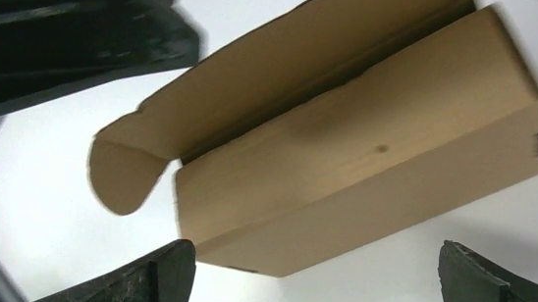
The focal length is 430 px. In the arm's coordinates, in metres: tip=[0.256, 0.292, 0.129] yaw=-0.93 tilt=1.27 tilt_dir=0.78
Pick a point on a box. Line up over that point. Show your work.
Box: at (356, 121)
Going straight down, the gripper lands at: (409, 298)
Error right in the image ≈ 0.008 m (as if seen from straight overhead; perspective puts the point's pixel left of the landing spot)
Error up in the image ≈ 0.065 m
Image right, in the arm's axes = (cos(yaw), sin(yaw)) = (cos(-0.93), sin(-0.93)) = (0.598, -0.802)
Image up, in the arm's axes = (-sin(yaw), cos(yaw)) = (0.802, 0.598)
Move = error right × image right + error up × image up = 0.008 × (0.598, -0.802) + 0.065 × (0.802, 0.598) = (0.057, 0.032) m
Target = tip + move = (0.256, 0.292) + (0.057, 0.032) = (0.313, 0.324) m
Length of the move = √(0.057² + 0.032²) = 0.065 m
Lined up before the move (within 0.02 m)? 0.065 ≥ 0.02, so no
